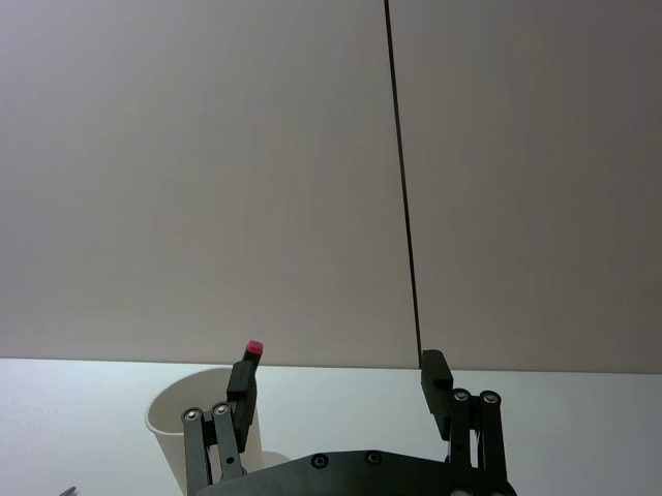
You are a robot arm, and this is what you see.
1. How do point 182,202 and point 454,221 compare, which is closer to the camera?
Point 454,221.
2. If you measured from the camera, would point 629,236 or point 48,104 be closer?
Point 629,236.
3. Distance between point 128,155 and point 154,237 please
12.3 cm.
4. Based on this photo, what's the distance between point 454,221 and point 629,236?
19.5 cm.
